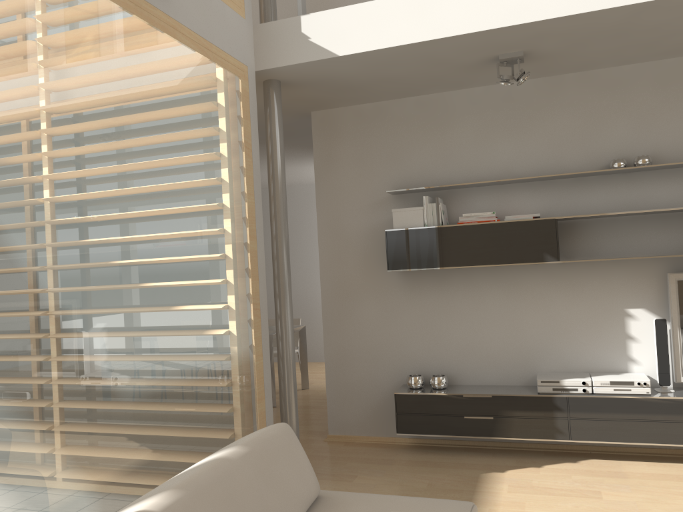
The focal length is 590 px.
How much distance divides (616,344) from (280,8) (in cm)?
374

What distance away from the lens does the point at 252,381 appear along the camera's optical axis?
356 cm

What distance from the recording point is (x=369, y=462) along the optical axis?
4223 mm

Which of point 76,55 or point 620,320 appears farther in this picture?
point 620,320

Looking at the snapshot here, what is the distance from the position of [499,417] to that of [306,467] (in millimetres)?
2401

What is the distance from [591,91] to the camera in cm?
420

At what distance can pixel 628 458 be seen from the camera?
4.01 m

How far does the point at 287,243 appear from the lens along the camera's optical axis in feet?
13.2

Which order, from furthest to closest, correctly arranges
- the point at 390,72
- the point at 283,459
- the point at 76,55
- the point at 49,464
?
the point at 390,72
the point at 76,55
the point at 49,464
the point at 283,459

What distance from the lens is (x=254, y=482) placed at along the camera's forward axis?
1.77m

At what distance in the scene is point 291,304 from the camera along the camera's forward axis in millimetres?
4007

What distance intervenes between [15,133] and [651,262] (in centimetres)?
387

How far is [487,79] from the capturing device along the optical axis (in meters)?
4.27

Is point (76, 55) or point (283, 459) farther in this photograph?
point (76, 55)

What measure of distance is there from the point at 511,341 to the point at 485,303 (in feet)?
1.09

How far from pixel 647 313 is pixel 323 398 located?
3.48m

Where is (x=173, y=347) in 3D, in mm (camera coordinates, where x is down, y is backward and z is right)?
(435, -2825, -804)

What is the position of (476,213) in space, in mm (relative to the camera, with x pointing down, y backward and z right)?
(-324, -4452, 1017)

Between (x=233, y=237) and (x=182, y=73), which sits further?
(x=233, y=237)

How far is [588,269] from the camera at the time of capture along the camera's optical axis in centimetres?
420

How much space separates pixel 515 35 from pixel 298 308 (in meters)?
6.19

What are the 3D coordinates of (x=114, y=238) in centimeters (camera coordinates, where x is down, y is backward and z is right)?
(-7, -248, -95)

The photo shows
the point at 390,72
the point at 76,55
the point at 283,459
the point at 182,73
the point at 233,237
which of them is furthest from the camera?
the point at 390,72
